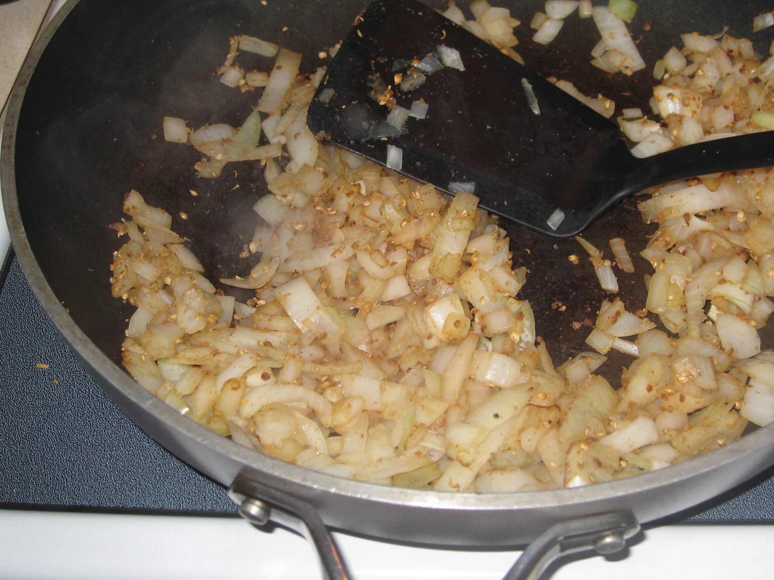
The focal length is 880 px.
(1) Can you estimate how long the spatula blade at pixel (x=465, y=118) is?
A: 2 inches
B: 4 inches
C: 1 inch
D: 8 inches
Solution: B
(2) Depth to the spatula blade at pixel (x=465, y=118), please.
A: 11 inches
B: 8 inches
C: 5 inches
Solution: A
